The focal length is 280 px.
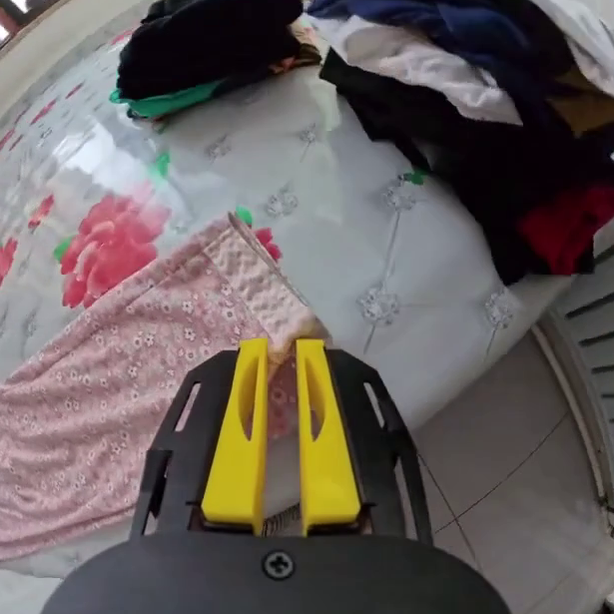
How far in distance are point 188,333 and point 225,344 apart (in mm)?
43

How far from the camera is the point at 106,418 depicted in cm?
22.6

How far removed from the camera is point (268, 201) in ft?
0.991

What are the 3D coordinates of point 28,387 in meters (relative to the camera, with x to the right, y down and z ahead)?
(-0.369, 0.095, 0.242)

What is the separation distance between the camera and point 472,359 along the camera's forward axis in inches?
9.47

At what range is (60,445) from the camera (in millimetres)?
222

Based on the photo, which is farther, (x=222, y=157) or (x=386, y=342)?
(x=222, y=157)

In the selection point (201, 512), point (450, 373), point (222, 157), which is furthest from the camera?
point (222, 157)

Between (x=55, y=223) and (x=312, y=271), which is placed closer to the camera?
(x=312, y=271)

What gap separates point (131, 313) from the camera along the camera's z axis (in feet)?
0.856

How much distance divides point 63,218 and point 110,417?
38.0 centimetres

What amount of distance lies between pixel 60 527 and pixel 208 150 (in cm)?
54.1

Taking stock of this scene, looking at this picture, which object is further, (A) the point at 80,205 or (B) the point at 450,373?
(A) the point at 80,205

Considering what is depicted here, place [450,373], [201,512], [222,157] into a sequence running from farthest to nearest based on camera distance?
[222,157]
[450,373]
[201,512]

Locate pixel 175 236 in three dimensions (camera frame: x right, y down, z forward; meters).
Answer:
(-0.152, -0.088, 0.304)

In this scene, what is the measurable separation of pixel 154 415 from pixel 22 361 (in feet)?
0.977

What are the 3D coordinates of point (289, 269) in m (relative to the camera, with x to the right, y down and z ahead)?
(-0.017, -0.037, 0.272)

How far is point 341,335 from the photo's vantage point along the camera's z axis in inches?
9.70

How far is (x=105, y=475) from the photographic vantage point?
20.6 cm

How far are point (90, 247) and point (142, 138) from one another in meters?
0.222

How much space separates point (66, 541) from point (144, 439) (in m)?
0.220

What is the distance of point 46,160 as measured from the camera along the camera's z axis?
466 millimetres

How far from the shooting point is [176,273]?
0.875ft
